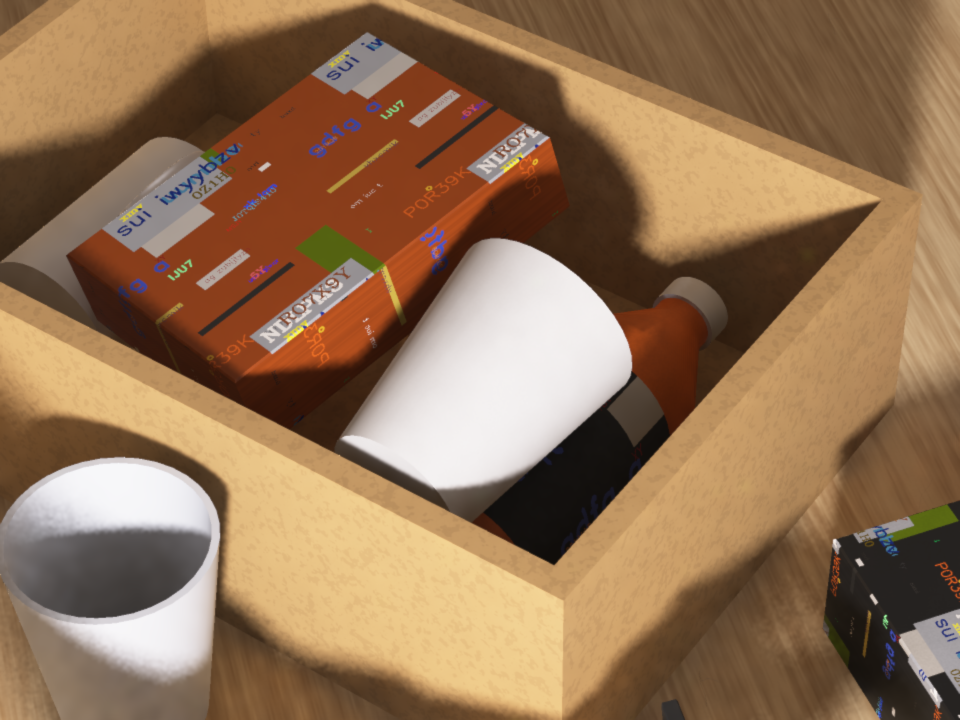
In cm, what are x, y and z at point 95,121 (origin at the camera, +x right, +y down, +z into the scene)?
(-17.6, -10.9, 121.3)

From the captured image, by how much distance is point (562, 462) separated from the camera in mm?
1037

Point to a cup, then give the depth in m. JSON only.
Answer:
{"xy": [115, 568], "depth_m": 1.026}

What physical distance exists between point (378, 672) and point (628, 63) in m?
0.422

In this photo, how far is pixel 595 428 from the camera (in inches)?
41.34

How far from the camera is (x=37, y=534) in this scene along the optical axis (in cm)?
99.4

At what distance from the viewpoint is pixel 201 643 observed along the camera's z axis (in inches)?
38.75

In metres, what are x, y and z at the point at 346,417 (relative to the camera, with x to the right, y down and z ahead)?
(-0.058, 0.025, 1.144)

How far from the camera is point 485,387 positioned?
972mm

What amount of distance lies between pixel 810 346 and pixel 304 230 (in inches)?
8.12

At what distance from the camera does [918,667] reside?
975 millimetres

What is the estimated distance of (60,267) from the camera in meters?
1.114

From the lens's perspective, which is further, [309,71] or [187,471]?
[309,71]

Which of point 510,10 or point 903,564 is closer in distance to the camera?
point 903,564

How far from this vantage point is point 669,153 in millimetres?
1121

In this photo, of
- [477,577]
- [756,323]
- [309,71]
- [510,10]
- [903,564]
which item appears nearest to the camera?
[477,577]

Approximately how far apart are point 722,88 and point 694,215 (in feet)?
0.621

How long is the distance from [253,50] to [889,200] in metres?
0.338
